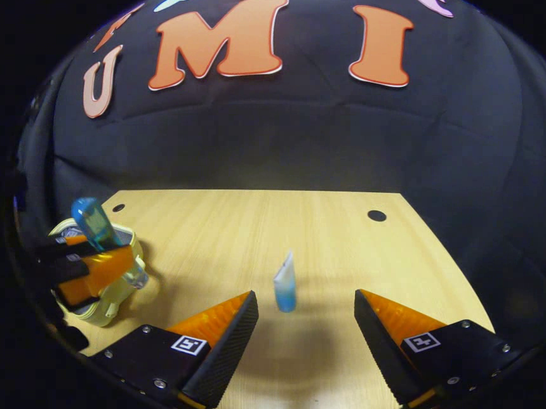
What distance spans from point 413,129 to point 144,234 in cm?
83.4

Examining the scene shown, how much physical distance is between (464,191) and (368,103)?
0.51m

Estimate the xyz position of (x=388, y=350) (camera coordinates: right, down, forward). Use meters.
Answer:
(0.053, 0.083, 0.063)

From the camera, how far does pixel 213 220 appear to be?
1.748 feet

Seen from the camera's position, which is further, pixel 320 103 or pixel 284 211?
pixel 284 211

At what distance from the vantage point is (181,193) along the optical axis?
68.0 centimetres

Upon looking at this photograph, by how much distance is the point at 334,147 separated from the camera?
52.9 cm

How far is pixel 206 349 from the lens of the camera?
2.81 inches

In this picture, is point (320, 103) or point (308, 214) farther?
point (308, 214)

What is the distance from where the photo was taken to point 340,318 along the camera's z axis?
26.8 centimetres

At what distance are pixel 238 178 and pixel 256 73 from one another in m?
0.36

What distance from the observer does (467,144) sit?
0.40 meters

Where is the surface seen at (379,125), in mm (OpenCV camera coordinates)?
(280, -248, 458)

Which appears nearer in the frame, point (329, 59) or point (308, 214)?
point (329, 59)

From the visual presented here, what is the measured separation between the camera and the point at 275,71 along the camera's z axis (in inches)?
15.35

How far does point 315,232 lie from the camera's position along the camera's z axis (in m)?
0.47

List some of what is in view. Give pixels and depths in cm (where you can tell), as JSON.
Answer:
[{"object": "case", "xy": [112, 293]}, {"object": "tube", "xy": [285, 285], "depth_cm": 25.9}, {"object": "table", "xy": [249, 227], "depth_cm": 50.3}]

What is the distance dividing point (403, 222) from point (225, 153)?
0.56 metres
